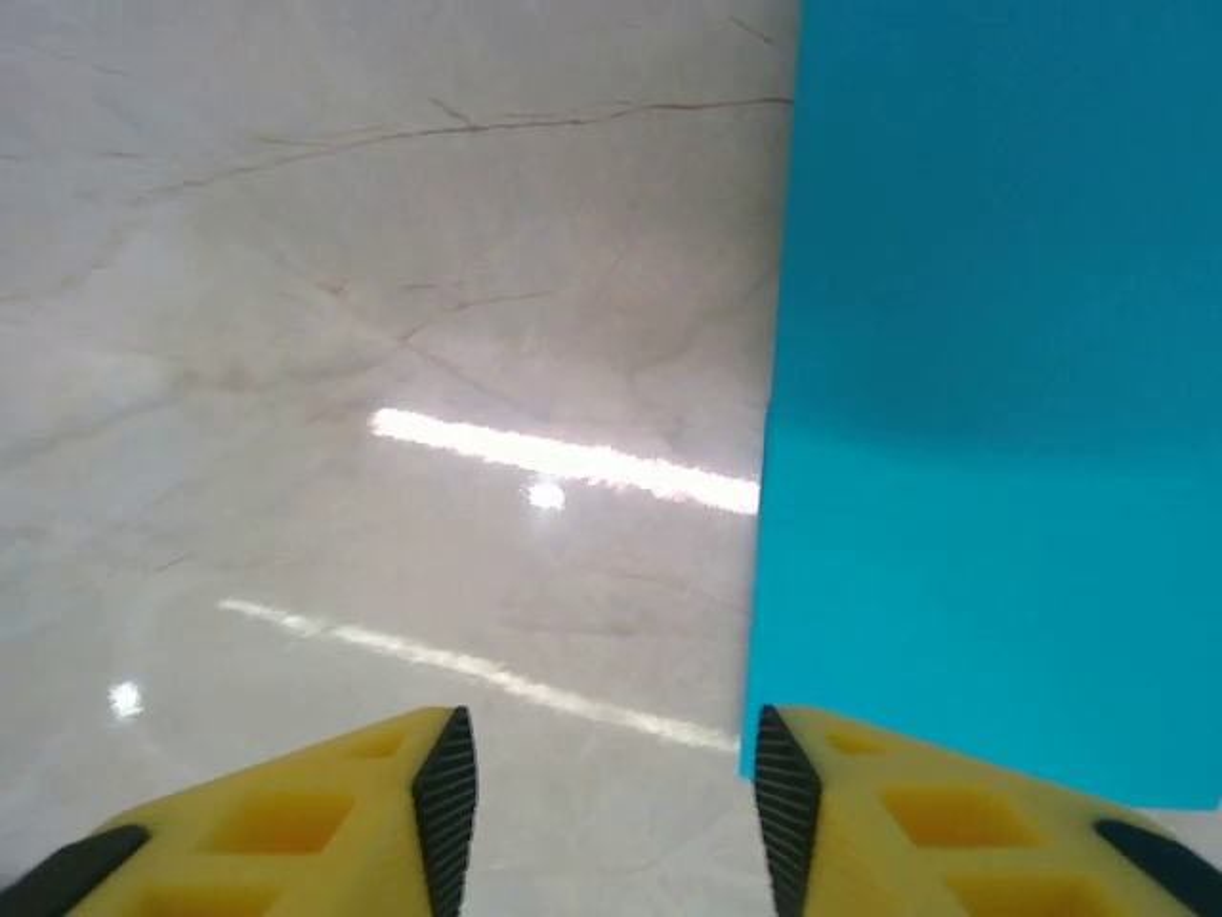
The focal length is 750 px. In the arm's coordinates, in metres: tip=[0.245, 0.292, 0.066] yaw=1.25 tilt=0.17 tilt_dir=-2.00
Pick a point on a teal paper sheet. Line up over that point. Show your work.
Teal paper sheet: pixel (990, 574)
Where the gripper would land: (663, 515)
Offset right in the image: about 0.060 m
Offset up in the image: about -0.007 m
Image right, in the arm's axes = (cos(yaw), sin(yaw)) = (cos(1.25), sin(1.25)) = (0.315, 0.949)
Image up, in the arm's axes = (-sin(yaw), cos(yaw)) = (-0.949, 0.315)
Move = offset right * image right + offset up * image up = 0.060 * (0.315, 0.949) + (-0.007) * (-0.949, 0.315) = (0.026, 0.055) m
New position = tip + move = (0.245, 0.292) + (0.026, 0.055) = (0.271, 0.347) m
Length of the move = sqrt(0.026^2 + 0.055^2) = 0.061 m
Lined up already (within 0.02 m)? 0.061 >= 0.02, so no
